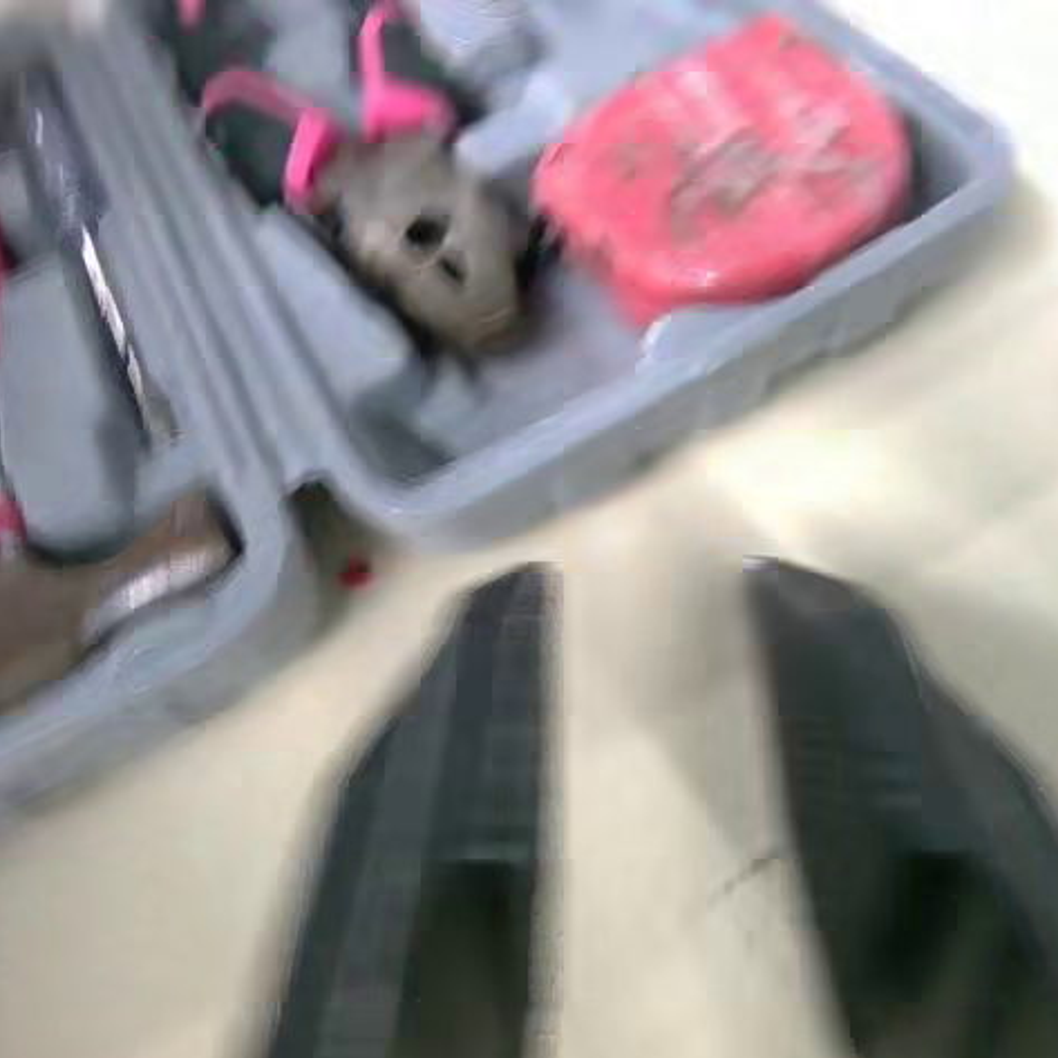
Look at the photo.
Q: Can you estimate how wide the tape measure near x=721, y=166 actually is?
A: 5.7 cm
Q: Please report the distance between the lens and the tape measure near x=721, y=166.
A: 15.1 cm
